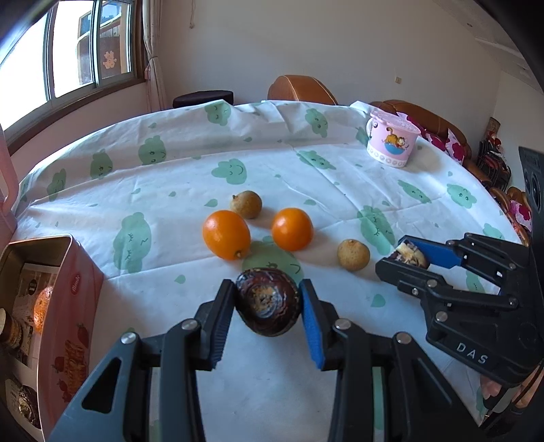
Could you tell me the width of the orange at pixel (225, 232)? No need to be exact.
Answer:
approx. 3 cm
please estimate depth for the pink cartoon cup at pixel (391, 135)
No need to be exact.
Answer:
approx. 28 cm
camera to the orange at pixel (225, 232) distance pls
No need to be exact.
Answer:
approx. 14 cm
